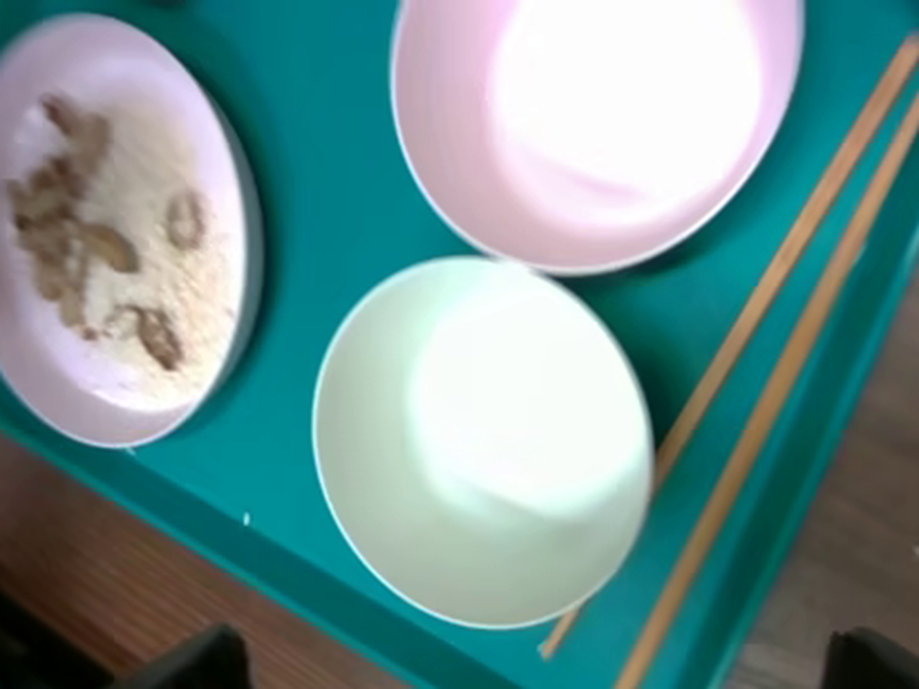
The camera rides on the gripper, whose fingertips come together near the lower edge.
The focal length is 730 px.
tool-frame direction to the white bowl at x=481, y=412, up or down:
down
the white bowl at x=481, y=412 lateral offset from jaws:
22 mm to the left
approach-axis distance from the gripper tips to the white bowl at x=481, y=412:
175 mm
